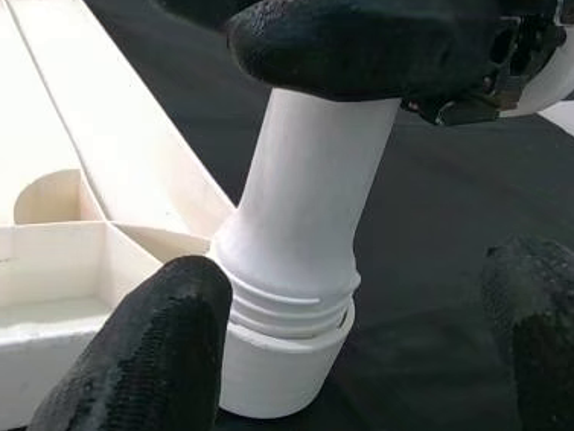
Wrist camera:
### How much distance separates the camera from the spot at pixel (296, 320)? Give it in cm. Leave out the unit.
21

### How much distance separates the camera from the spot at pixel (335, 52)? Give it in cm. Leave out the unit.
12

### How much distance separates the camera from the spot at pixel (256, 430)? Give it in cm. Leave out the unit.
22

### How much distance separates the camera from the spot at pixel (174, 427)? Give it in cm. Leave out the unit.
7

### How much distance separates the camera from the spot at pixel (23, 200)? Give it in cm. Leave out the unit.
23

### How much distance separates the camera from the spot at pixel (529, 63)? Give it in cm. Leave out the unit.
17

